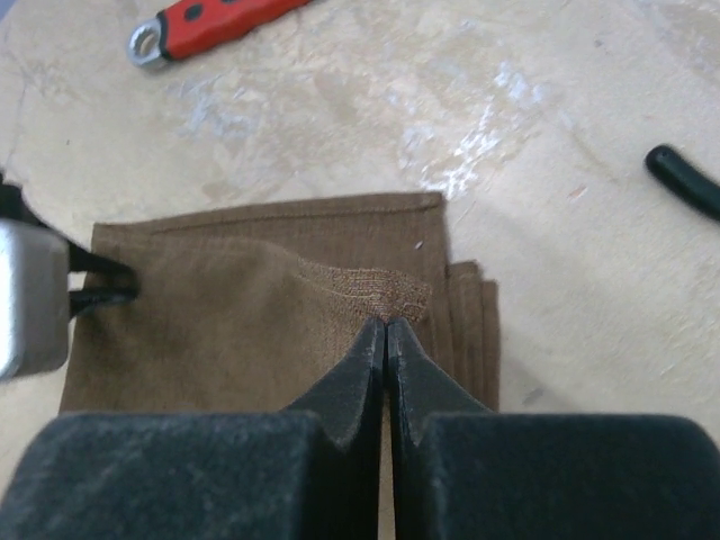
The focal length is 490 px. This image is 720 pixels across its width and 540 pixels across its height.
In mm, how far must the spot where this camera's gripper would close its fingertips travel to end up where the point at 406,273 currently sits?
91

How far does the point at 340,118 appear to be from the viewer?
26.8 cm

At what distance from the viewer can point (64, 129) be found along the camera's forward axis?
0.352 metres

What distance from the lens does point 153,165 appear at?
1.031 ft

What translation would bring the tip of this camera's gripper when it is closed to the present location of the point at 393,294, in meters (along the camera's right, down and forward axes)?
(0.004, -0.009, 0.029)

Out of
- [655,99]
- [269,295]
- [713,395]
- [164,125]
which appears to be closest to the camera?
[713,395]

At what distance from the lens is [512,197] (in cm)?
22.5

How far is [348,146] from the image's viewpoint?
26.3cm

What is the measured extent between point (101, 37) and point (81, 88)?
3.8cm

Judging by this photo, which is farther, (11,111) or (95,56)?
(11,111)

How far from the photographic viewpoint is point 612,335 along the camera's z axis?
0.650ft

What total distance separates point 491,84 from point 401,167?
0.195ft

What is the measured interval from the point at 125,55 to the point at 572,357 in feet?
1.111

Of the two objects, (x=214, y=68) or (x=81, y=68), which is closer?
(x=214, y=68)

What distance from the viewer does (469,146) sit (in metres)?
0.237

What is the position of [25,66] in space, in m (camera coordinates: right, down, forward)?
(-0.250, -0.152, 0.381)

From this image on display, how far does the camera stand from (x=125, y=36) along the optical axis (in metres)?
0.345

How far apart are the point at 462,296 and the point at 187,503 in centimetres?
20.1

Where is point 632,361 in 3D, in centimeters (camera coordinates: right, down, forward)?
(11.3, 3.8, 19.4)

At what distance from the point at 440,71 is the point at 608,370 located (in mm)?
166

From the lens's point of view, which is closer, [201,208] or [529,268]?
[529,268]

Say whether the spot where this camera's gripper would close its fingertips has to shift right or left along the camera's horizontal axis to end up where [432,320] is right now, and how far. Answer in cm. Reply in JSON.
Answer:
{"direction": "right", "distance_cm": 2.5}

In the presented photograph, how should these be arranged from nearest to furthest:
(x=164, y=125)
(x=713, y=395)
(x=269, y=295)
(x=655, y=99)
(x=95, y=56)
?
(x=713, y=395) → (x=655, y=99) → (x=269, y=295) → (x=164, y=125) → (x=95, y=56)

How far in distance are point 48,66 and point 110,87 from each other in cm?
6.9

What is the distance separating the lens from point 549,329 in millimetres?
208

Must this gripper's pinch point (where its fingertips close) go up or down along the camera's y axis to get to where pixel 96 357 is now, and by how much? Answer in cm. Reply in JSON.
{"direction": "down", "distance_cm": 3.4}

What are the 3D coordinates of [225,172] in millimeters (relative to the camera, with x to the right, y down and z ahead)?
(-78, -57, 291)
